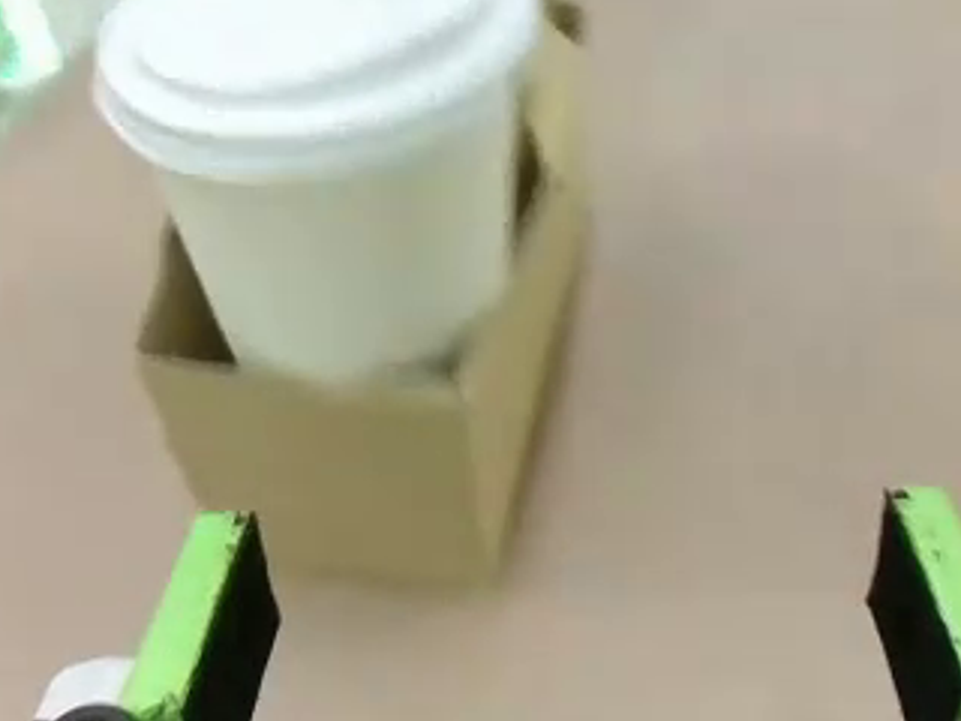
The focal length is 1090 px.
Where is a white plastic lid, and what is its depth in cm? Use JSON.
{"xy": [304, 40], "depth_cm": 19.3}
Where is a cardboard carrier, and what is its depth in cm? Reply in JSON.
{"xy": [376, 479], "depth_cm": 26.4}
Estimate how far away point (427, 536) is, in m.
0.279
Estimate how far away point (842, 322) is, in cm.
36.7
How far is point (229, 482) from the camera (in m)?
0.276
